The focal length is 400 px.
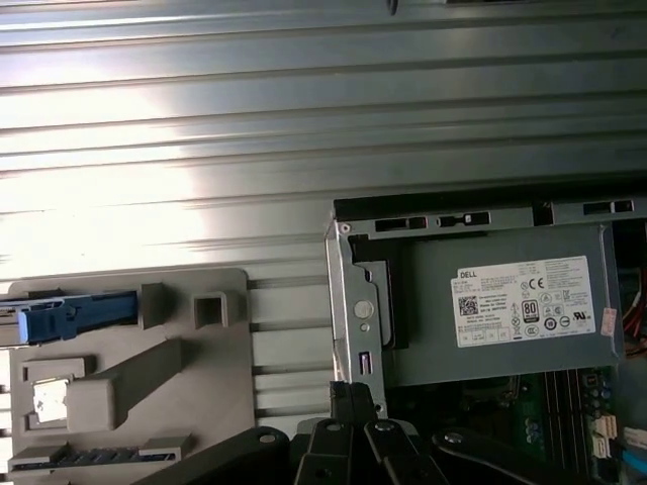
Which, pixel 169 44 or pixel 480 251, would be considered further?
pixel 169 44

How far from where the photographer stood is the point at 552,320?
8.56 inches

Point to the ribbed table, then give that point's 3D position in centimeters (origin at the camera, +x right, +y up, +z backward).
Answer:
[304,121], at (-1.8, 12.0, -38.1)

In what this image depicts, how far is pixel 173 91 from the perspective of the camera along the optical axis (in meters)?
0.379

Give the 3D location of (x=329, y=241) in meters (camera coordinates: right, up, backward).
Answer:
(0.005, 0.005, -0.367)

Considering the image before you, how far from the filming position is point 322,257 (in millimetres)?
376

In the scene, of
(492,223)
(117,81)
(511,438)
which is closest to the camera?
(492,223)

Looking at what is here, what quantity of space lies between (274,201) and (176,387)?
19.3 cm

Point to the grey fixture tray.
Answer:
(152, 405)

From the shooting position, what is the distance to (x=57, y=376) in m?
0.350

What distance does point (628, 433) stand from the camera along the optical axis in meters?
0.360

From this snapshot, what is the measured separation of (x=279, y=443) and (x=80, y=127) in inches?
15.25

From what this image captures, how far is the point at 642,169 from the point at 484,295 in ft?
0.977

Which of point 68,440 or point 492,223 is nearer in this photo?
point 492,223

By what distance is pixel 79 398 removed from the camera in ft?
0.733

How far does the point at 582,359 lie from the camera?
0.217 m

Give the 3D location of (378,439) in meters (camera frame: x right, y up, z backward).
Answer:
(0.015, -0.051, -0.107)

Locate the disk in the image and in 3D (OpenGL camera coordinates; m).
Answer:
(75, 316), at (-0.154, -0.043, -0.246)

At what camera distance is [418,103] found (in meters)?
0.384

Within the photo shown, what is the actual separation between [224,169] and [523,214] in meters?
0.266

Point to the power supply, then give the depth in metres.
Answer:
(505, 314), 0.217 metres
